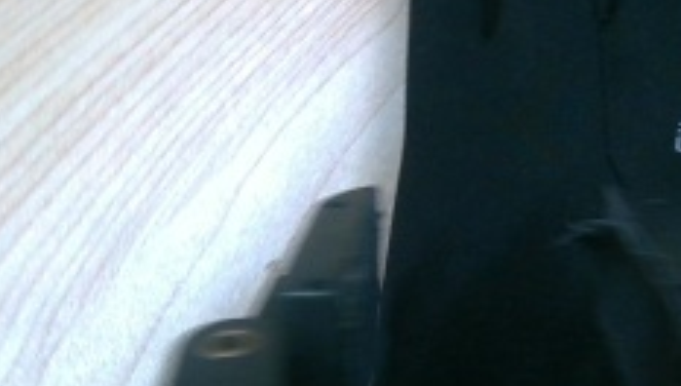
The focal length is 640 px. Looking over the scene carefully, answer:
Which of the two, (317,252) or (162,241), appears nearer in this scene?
(317,252)

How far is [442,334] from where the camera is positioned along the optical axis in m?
0.113

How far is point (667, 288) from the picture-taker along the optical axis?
0.075 metres

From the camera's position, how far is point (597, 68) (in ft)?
0.500

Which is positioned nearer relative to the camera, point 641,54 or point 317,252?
point 317,252

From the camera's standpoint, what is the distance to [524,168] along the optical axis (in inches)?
5.25

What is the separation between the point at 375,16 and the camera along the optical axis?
0.175m

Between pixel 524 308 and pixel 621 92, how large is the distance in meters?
0.067

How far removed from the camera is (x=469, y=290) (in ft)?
0.384

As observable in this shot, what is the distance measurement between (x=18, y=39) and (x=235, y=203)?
0.070 meters

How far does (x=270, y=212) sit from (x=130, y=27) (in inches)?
2.48

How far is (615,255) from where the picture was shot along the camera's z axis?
0.090 m

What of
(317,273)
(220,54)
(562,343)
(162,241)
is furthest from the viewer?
(220,54)

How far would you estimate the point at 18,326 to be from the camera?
140 mm

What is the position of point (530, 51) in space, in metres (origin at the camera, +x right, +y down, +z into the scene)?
(0.047, -0.035, 0.155)

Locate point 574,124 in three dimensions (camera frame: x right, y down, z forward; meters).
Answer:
(0.054, -0.016, 0.141)

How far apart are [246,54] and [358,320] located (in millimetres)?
105

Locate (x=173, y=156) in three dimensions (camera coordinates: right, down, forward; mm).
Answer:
(-38, -8, 157)

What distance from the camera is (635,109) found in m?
0.144

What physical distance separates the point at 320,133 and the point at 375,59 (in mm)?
26

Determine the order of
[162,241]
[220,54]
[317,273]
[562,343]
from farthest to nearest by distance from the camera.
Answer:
[220,54]
[162,241]
[562,343]
[317,273]

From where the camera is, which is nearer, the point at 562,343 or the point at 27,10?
the point at 562,343

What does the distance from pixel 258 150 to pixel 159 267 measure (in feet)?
0.115
